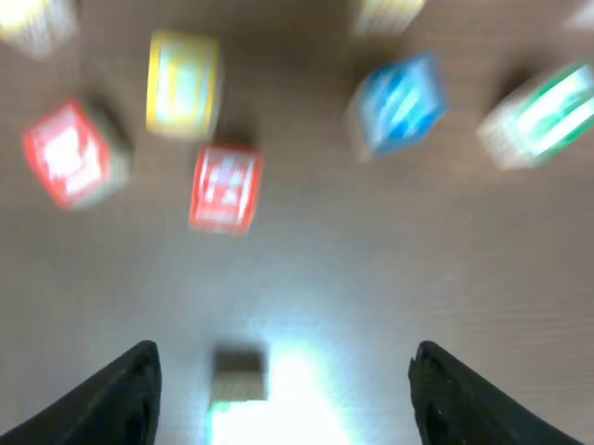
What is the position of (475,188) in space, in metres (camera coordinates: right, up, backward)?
(0.098, 0.019, -0.223)

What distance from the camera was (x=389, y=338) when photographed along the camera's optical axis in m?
0.23

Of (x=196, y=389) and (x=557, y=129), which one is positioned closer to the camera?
(x=557, y=129)

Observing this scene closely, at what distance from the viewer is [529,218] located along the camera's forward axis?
0.23 metres

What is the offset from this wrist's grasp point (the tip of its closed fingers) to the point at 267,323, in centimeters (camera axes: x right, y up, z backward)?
(-1.2, -2.2, -12.8)

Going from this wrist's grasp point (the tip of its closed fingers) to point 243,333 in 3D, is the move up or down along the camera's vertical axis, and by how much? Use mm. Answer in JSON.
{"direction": "down", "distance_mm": 28}

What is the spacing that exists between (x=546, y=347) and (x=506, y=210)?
86 mm

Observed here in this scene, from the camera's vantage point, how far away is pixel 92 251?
0.21 m

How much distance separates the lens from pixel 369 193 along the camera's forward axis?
21.9 cm

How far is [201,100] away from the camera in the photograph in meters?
0.18

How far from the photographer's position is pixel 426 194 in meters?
0.22

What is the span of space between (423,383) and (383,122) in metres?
0.13

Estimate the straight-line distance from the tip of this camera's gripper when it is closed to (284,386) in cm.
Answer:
14.6

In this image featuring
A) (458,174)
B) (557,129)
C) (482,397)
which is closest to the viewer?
(482,397)

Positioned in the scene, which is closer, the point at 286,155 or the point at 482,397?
the point at 482,397

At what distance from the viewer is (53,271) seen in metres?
0.21

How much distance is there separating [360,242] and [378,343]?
0.06 m

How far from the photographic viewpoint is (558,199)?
228 mm

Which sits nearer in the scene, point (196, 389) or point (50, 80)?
point (50, 80)

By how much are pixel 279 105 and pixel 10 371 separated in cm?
20.7

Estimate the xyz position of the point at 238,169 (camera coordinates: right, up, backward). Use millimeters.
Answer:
(-27, 24, -183)

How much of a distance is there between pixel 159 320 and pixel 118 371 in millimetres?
152

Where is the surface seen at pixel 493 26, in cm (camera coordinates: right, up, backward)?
(10.3, 10.3, -21.4)

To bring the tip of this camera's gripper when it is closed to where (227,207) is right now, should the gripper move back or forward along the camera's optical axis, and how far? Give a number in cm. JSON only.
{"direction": "forward", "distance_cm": 9.0}

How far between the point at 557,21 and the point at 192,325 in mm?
255

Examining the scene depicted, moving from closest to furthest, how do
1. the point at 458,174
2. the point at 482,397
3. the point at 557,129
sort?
the point at 482,397 → the point at 557,129 → the point at 458,174

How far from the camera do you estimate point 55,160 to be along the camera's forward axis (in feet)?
0.58
